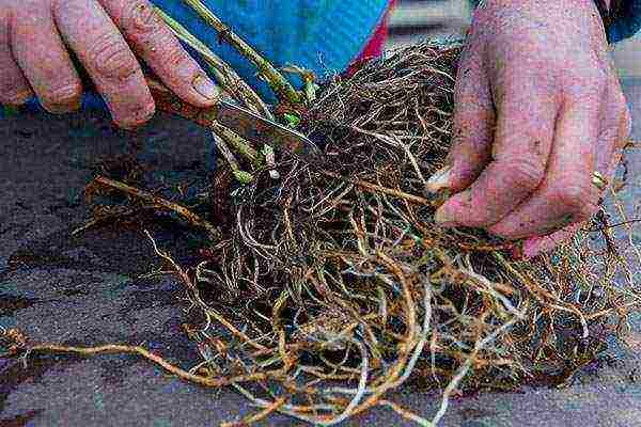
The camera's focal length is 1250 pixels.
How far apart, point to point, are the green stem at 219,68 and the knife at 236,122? 8.6 cm
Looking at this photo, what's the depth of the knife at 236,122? 71.8 cm
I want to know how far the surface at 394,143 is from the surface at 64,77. 18.9 cm
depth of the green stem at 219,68 79.3 cm
